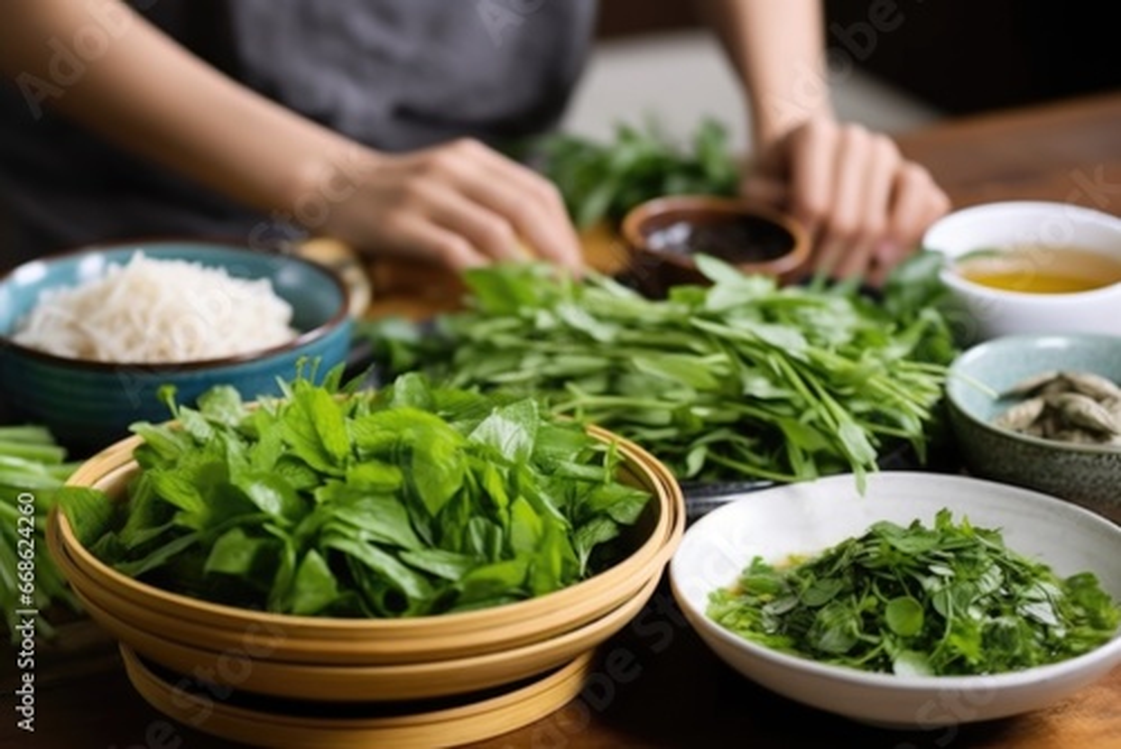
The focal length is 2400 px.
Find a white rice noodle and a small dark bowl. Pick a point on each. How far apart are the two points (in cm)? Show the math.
White rice noodle: pixel (158, 315), depth ~ 118.3 cm
Small dark bowl: pixel (711, 236), depth ~ 139.2 cm
Gap across the image ~ 29.0 cm
Depth gap = 139.2 - 118.3 = 20.9 cm
Straight-line distance = sqrt(gap across the image**2 + depth gap**2) = sqrt(29.0**2 + 20.9**2) = 35.7 cm
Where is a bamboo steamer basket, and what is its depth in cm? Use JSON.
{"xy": [375, 633], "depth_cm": 94.8}
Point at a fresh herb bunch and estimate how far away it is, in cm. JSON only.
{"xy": [700, 366], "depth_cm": 114.1}
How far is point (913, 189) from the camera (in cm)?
144.8
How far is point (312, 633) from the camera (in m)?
0.950
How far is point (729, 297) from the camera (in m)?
1.180
